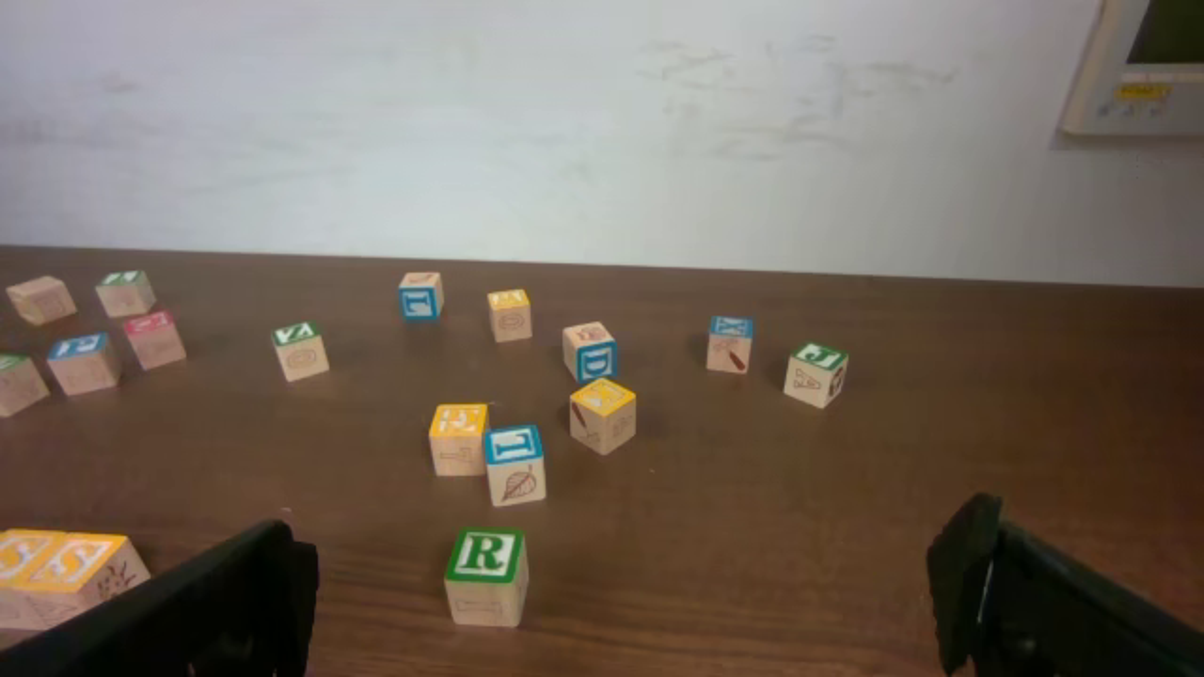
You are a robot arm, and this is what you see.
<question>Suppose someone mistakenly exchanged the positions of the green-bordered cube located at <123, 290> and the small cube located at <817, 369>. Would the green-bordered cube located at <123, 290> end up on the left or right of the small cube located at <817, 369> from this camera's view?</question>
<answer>Right.</answer>
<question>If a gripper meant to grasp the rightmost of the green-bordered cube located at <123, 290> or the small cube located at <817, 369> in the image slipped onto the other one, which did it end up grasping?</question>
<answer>The green-bordered cube.</answer>
